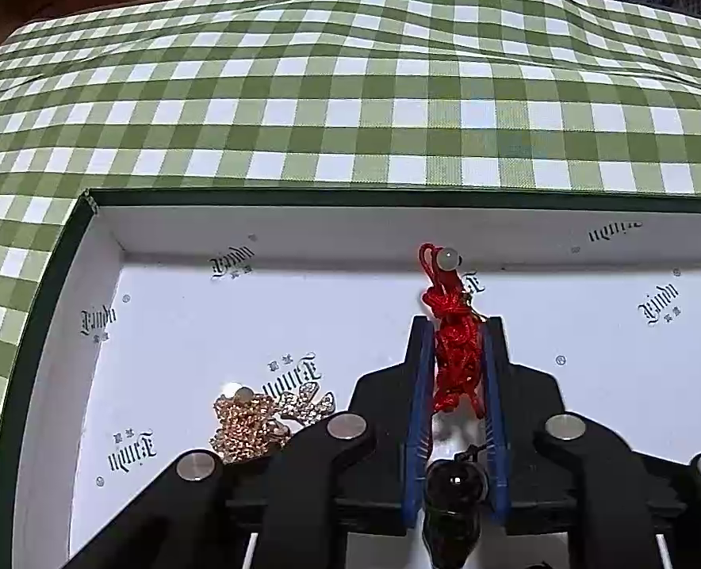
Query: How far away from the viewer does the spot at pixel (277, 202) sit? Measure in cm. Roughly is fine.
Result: About 14 cm.
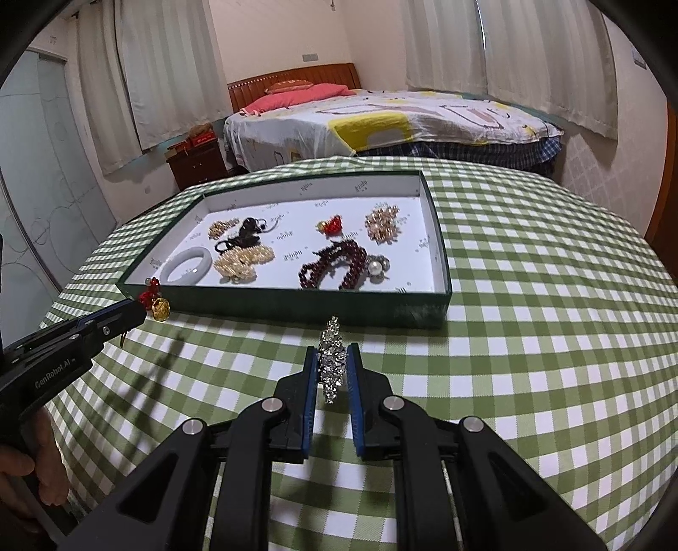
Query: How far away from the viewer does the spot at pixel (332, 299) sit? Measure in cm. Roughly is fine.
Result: About 16 cm.
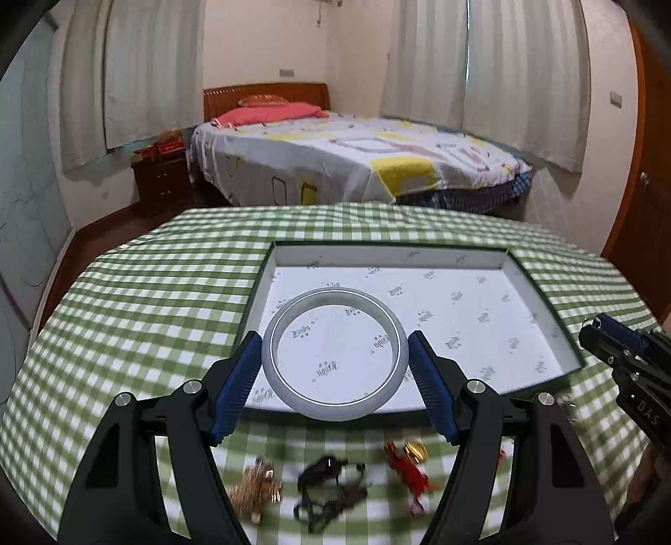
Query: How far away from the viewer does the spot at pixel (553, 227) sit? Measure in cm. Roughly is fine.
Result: About 125 cm.
